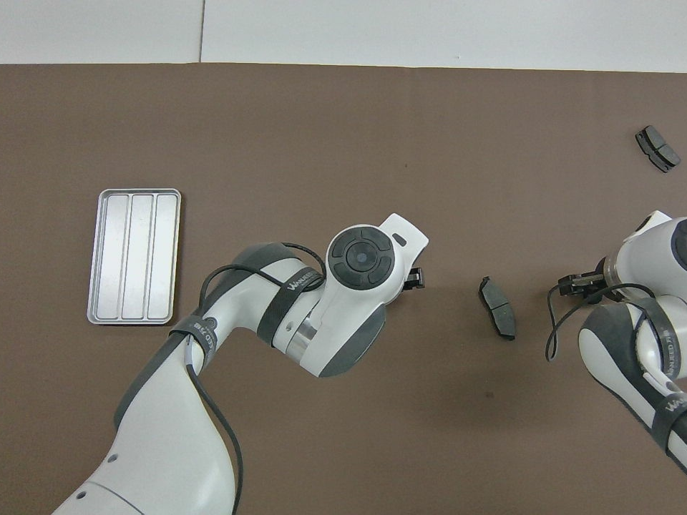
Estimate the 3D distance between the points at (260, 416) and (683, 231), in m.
0.700
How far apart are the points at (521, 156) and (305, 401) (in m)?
0.587
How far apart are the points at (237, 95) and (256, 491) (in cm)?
70.9
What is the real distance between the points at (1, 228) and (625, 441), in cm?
117.0
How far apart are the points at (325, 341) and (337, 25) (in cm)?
67.6
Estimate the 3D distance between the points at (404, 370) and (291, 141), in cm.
46.3
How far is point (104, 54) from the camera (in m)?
0.935
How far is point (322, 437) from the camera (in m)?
0.841
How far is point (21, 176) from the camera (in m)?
0.896
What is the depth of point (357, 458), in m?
0.831
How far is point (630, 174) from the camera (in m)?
0.899
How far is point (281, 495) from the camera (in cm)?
82.2
